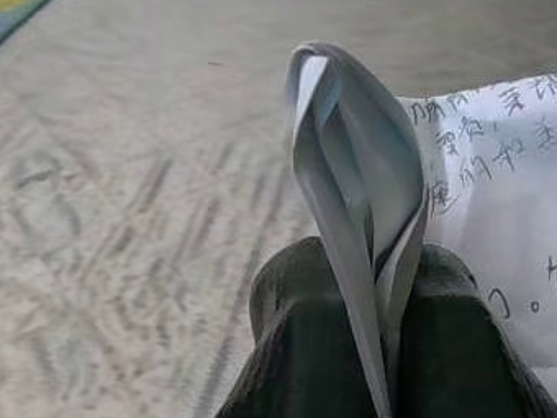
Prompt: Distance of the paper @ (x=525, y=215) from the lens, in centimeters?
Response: 11.2 cm.

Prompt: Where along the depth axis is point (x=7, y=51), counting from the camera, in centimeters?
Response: Somewhere near 96.8 cm.

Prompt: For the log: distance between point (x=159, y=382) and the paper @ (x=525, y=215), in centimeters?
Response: Straight line: 43.5 cm.

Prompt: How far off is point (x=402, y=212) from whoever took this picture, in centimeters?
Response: I'd estimate 7.9 cm.

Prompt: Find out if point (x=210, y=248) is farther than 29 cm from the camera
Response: Yes

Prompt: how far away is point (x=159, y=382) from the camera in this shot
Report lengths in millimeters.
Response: It's about 505 mm away.

